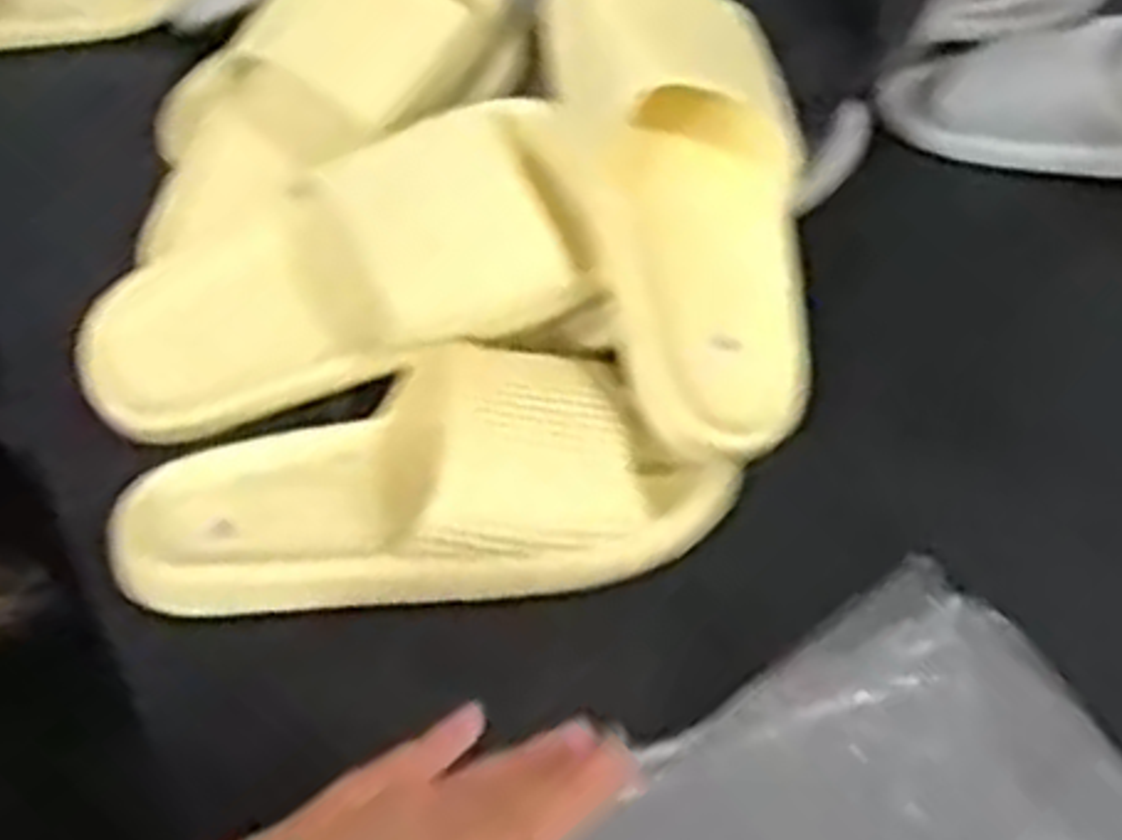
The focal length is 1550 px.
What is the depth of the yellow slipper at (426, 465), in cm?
65.8
